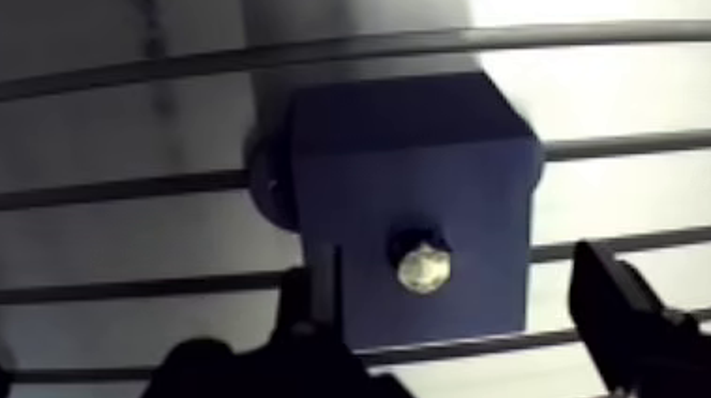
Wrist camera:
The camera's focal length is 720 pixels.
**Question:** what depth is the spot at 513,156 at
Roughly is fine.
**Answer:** Roughly 22 centimeters from the viewpoint.

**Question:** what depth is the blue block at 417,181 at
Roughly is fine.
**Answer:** Roughly 22 centimeters from the viewpoint.

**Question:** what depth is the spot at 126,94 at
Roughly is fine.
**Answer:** Roughly 27 centimeters from the viewpoint.

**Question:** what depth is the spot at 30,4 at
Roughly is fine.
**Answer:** Roughly 25 centimeters from the viewpoint.

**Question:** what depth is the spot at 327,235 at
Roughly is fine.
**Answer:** Roughly 22 centimeters from the viewpoint.

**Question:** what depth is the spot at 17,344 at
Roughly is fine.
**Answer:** Roughly 33 centimeters from the viewpoint.

